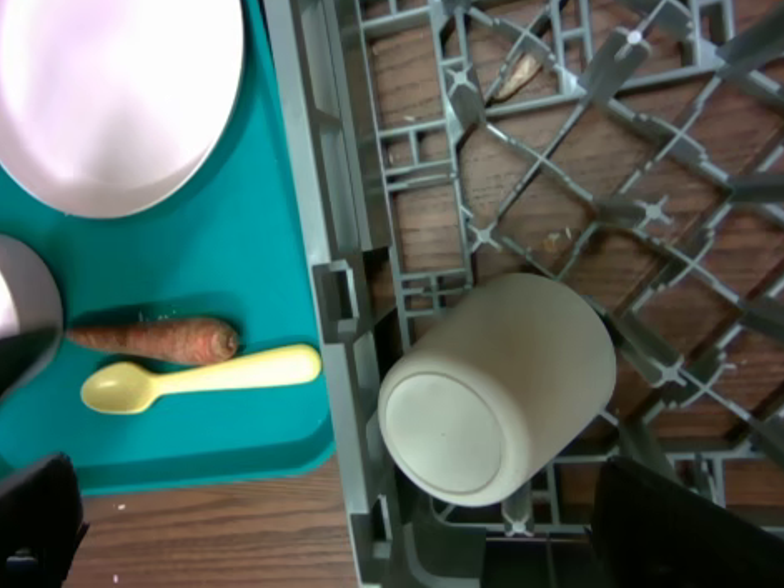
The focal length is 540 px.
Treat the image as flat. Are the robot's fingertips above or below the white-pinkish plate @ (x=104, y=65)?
below
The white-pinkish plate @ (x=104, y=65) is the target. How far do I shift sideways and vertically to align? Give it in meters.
left 0.138 m, up 0.058 m
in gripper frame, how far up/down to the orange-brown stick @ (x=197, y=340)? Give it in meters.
down 0.080 m
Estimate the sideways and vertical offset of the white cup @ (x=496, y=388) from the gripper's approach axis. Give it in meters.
right 0.049 m, down 0.026 m
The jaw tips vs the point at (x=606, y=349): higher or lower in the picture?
lower
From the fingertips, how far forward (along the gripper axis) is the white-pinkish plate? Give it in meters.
0.268 m
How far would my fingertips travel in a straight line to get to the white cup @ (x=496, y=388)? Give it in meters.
0.086 m
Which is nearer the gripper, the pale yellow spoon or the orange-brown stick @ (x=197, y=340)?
the orange-brown stick
